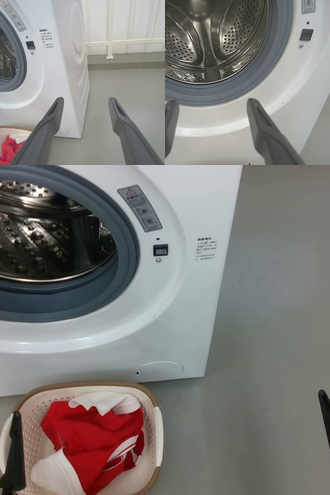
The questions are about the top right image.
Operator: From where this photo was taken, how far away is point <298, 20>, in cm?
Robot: I'd say 34.2 centimeters.
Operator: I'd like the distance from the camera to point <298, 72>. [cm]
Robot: Around 39.6 centimeters.
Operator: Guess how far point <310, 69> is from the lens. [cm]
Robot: It's roughly 38.5 centimeters from the lens.
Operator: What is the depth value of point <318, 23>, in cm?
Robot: Looks like 34.4 centimeters.
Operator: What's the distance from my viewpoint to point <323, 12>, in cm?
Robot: Somewhere near 33.3 centimeters.
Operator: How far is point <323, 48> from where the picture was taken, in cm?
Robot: Roughly 36.1 centimeters from the viewpoint.
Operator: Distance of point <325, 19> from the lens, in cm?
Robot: The depth is 33.8 centimeters.
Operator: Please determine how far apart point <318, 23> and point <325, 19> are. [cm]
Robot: roughly 1.3 centimeters
